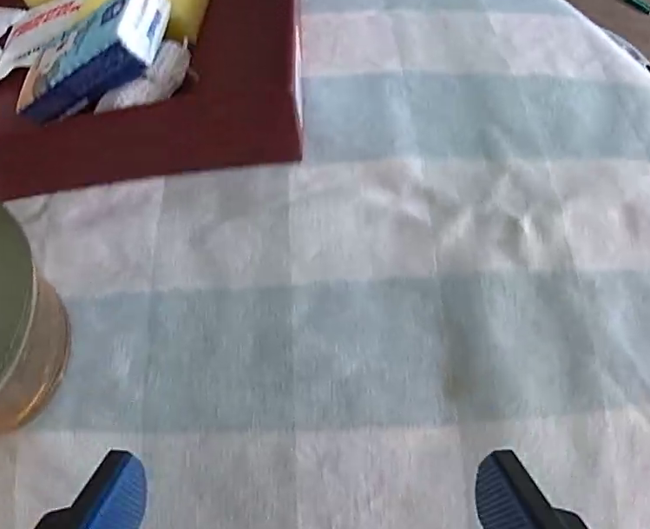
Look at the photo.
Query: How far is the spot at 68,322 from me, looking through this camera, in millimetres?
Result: 187 mm from the camera.
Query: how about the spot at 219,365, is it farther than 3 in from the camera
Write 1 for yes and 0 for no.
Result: 1
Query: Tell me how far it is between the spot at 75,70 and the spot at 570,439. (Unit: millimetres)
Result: ~239 mm
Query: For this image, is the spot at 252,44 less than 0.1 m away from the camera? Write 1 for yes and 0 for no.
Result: 0
